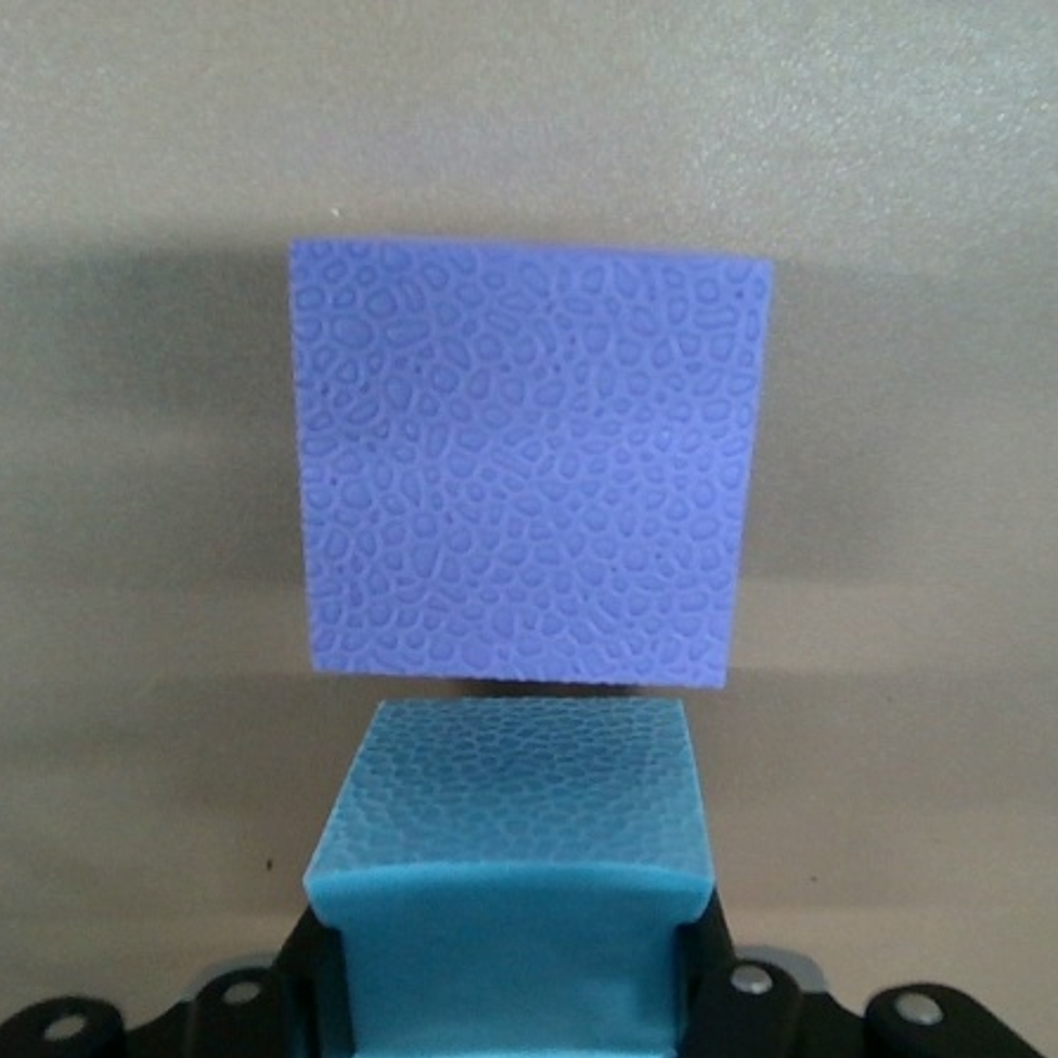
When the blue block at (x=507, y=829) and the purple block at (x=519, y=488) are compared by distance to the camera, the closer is the purple block.
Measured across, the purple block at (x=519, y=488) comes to 0.058 m.
